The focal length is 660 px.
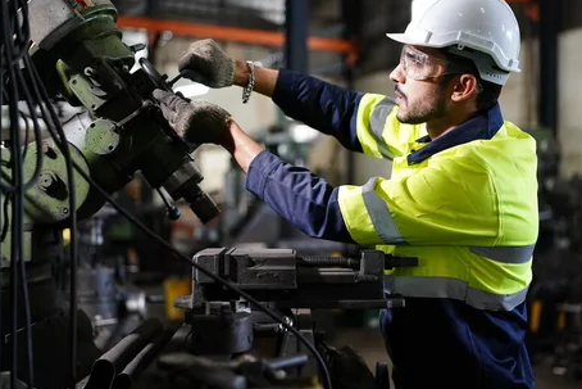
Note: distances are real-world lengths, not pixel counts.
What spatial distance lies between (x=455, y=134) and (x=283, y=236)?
13.7 feet

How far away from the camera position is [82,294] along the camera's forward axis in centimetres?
339

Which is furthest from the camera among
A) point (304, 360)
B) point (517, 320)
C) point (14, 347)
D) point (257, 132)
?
point (257, 132)

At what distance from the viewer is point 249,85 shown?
6.08 ft

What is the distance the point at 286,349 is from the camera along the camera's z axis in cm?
147

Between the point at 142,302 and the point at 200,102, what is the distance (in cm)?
240

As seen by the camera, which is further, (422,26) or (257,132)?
(257,132)

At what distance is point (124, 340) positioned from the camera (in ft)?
5.27

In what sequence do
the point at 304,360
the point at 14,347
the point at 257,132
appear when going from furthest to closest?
the point at 257,132 → the point at 304,360 → the point at 14,347

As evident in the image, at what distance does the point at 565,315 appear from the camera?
15.6 ft

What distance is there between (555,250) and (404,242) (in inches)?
150

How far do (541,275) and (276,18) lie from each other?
7.88 metres

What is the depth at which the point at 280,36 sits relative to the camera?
30.3 ft

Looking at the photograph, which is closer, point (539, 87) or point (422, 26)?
point (422, 26)

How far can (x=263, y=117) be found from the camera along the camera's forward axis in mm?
11733

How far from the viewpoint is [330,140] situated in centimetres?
1041

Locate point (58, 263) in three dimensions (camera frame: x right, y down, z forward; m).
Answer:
(-0.71, 0.21, 2.03)

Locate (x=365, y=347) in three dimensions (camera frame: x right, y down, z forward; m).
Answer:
(0.58, 1.18, 5.15)

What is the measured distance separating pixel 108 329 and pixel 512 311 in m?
2.06

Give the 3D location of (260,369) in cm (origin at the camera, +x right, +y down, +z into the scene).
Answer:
(-5, 31, 117)

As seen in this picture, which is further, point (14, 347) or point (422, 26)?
point (422, 26)

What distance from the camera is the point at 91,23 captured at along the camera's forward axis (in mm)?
1516

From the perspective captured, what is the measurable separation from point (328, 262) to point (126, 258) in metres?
6.12
